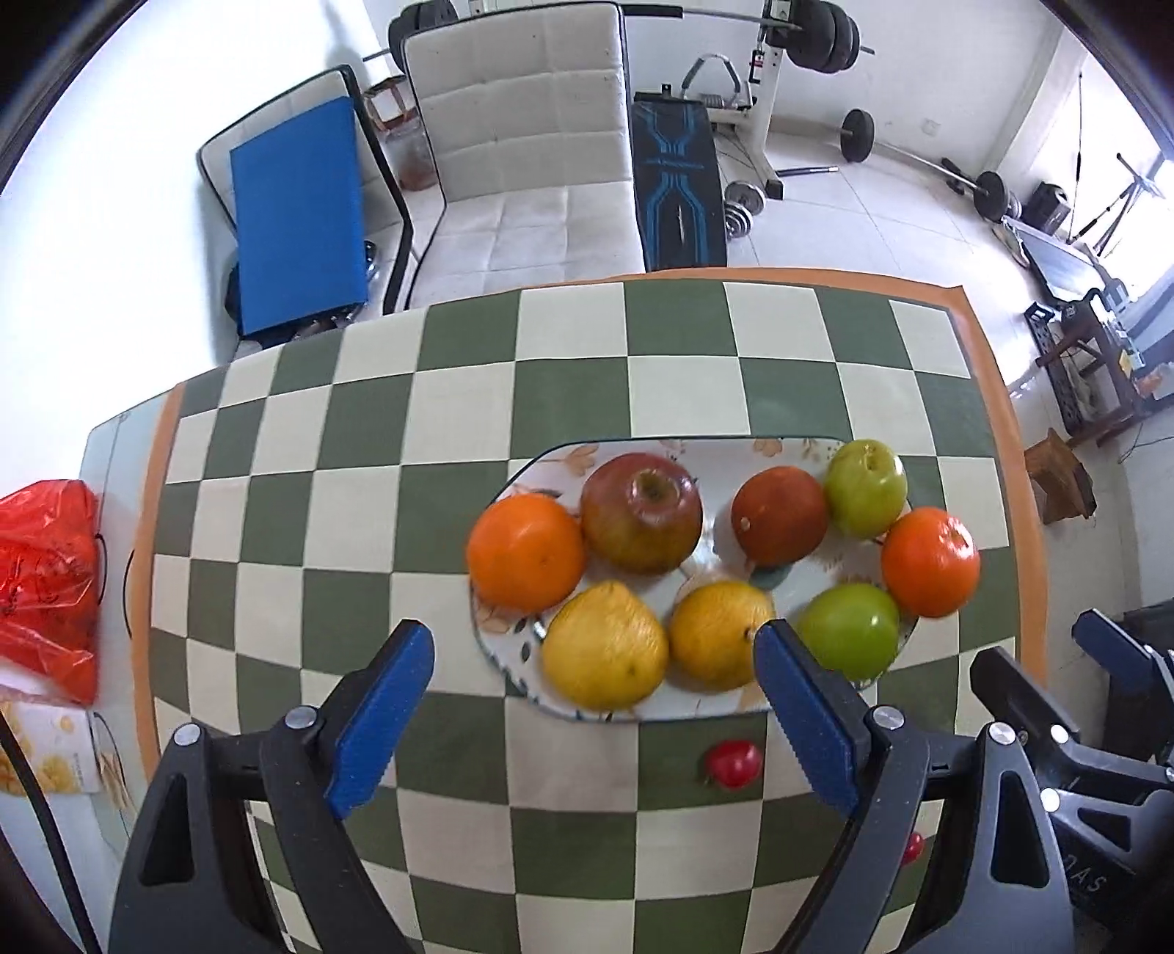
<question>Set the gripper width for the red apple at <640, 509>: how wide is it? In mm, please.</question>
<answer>60 millimeters</answer>
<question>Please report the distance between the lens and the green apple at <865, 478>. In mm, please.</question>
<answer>208 millimeters</answer>
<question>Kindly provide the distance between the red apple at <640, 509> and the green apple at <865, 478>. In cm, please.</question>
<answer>12.4 centimeters</answer>
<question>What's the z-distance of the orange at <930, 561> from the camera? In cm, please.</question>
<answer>18.1 centimeters</answer>
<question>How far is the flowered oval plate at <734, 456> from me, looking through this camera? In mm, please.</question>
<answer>258 millimeters</answer>
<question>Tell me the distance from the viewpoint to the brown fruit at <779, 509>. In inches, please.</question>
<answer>8.5 inches</answer>
